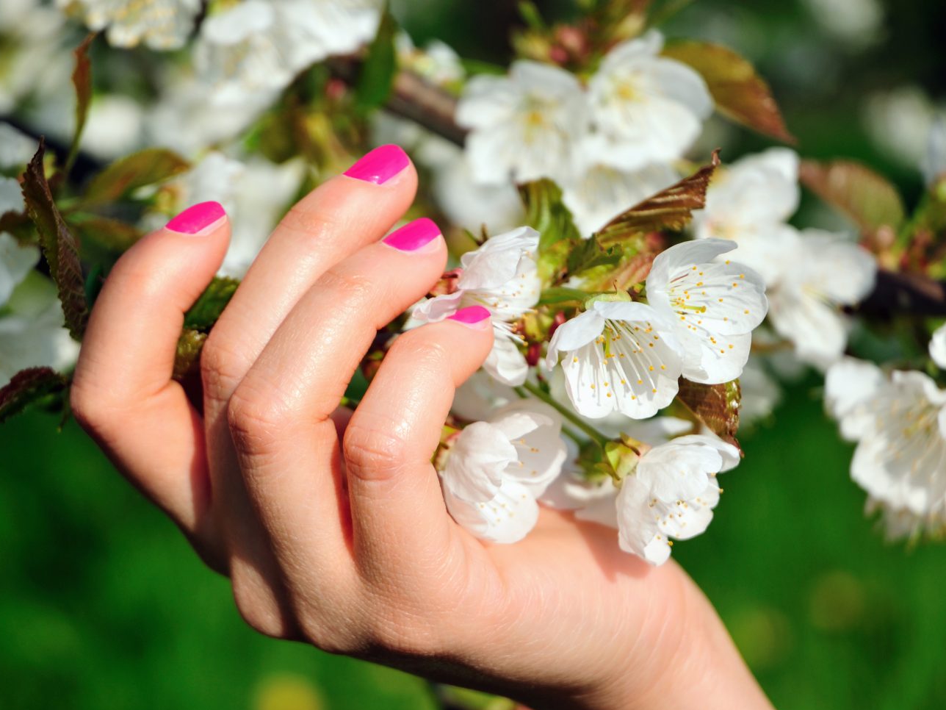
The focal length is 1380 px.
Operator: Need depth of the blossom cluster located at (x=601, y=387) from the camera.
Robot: Looks like 0.231 meters.
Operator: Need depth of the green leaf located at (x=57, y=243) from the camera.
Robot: Looks like 0.234 meters.
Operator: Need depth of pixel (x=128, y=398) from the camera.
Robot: Looks like 0.247 meters.
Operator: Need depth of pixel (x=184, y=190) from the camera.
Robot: Looks like 0.305 meters.
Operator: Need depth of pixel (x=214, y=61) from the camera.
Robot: Looks like 0.330 meters.
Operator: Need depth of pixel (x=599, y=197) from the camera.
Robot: Looks like 0.312 meters.
